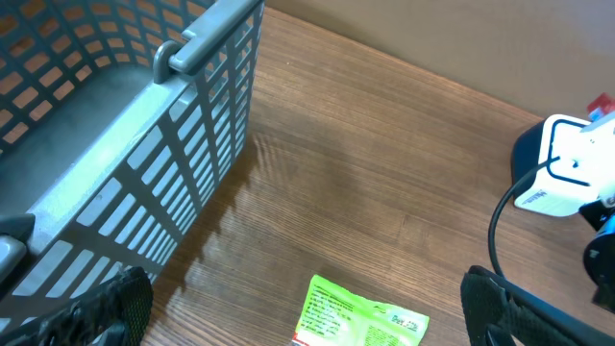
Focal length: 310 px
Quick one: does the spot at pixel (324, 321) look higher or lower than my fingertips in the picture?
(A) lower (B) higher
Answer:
A
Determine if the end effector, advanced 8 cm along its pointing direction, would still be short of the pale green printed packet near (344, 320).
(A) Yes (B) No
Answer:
A
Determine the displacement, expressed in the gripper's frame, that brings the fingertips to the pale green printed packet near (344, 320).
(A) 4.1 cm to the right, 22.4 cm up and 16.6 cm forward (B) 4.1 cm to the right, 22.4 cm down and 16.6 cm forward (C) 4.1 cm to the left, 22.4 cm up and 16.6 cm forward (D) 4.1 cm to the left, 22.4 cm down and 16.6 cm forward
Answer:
B
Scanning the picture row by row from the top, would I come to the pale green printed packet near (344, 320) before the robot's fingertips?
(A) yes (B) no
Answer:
B
